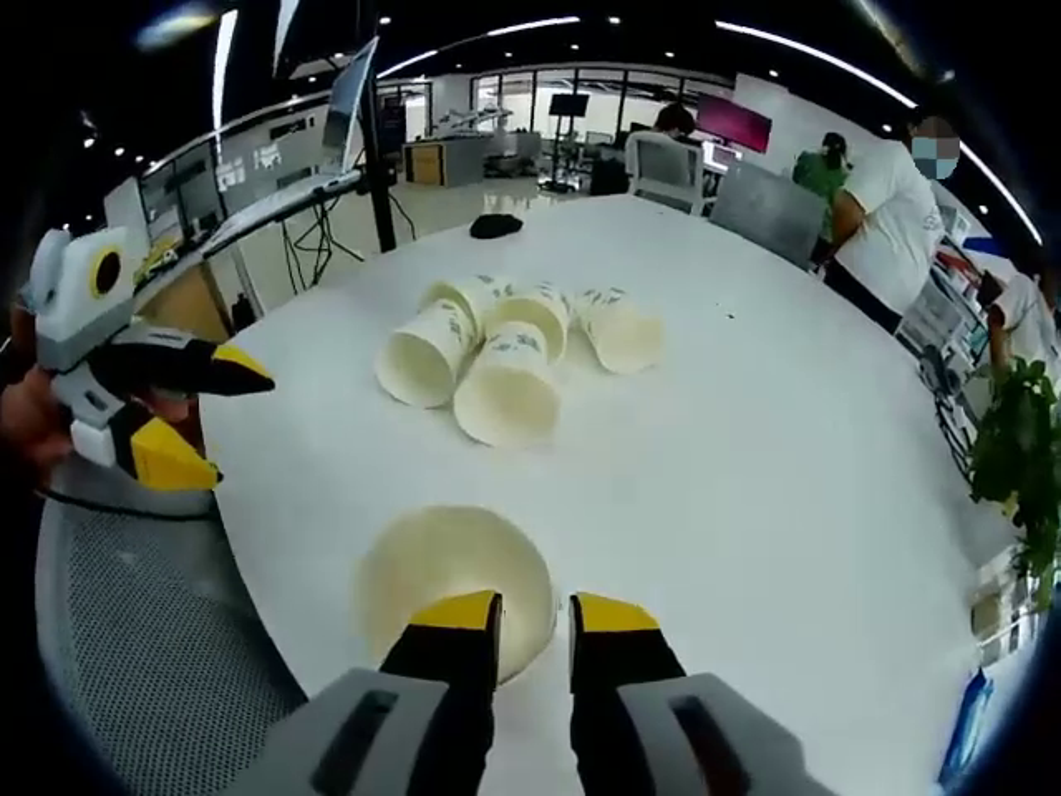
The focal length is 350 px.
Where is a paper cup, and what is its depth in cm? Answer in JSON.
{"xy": [506, 402], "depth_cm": 23.8}
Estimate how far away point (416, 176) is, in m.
3.770
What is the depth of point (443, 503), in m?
0.229
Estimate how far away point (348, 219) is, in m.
2.960
